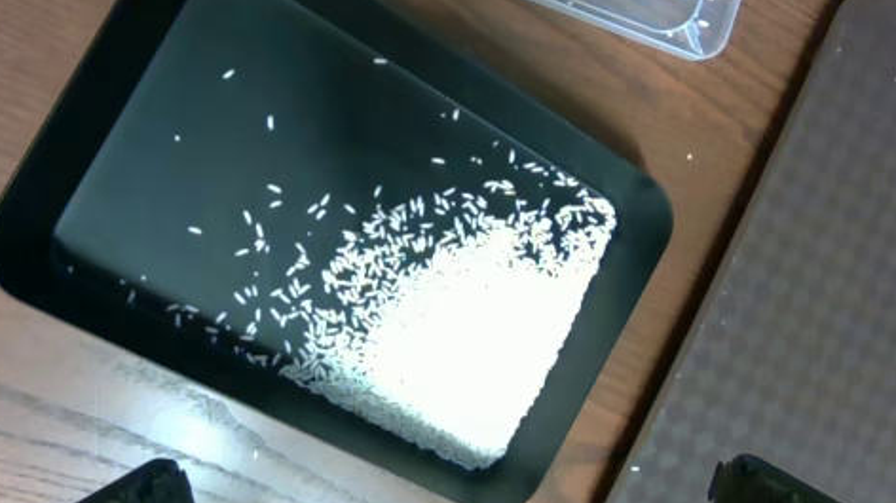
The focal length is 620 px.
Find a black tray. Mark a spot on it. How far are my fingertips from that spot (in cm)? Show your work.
Where the fingertips would meet: pixel (443, 491), depth: about 9.5 cm
Black tray: pixel (319, 6), depth: about 30.6 cm
Forward = object depth - fingertip depth = 30.6 - 9.5 = 21.1 cm
Right of the fingertips: about -6.3 cm
Down from the fingertips: about -16.6 cm
Straight-line distance = sqrt(forward^2 + right^2 + down^2) = sqrt(21.1^2 + (-6.3)^2 + (-16.6)^2) = 27.6 cm
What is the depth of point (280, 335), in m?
0.31
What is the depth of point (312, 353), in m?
0.32
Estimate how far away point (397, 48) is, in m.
0.32
